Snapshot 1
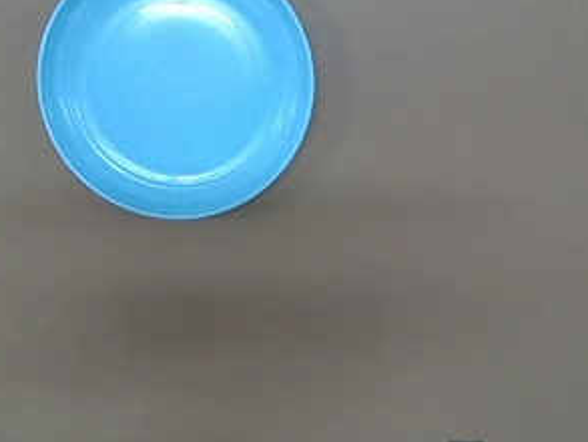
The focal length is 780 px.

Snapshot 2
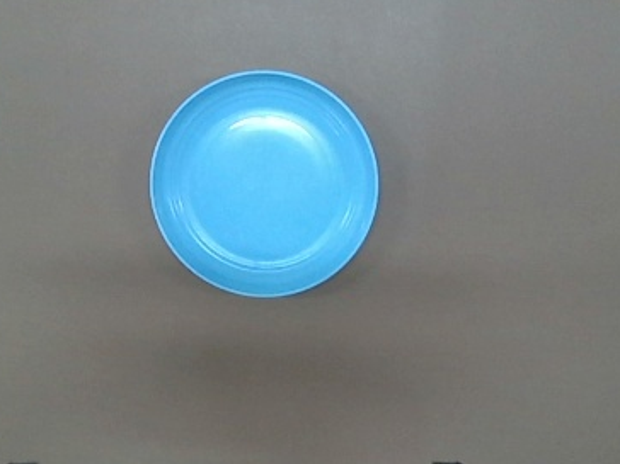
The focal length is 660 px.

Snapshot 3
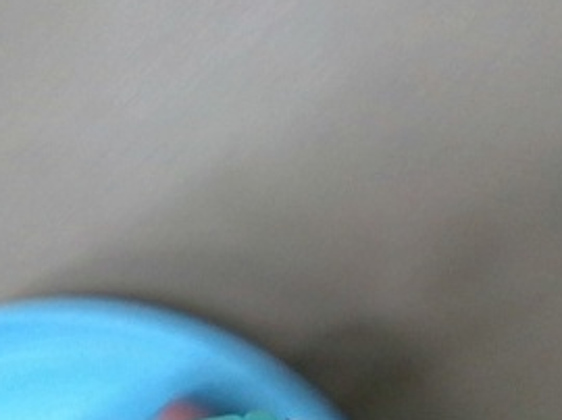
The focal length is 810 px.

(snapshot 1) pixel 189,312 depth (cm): 62.0
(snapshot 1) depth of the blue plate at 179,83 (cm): 56.6
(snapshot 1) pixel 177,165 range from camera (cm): 57.9
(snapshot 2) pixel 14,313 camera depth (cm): 61.1
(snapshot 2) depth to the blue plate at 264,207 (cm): 59.1
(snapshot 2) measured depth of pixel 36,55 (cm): 57.0
